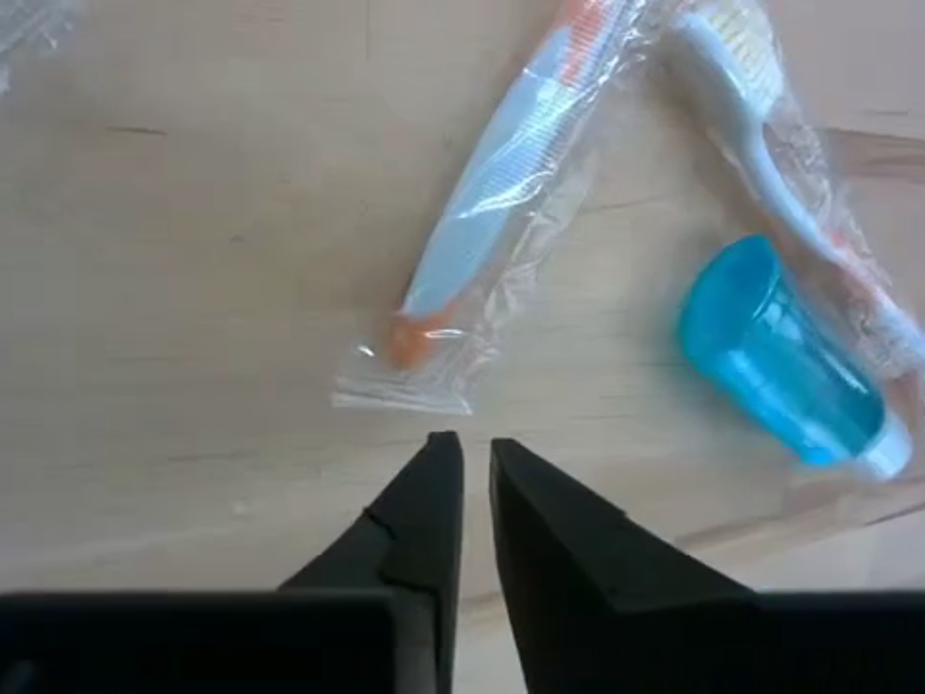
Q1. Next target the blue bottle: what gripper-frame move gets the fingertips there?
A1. 2.7 inches to the right / 0.3 inches up / 1.6 inches forward

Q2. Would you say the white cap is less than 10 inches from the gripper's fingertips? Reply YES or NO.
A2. YES

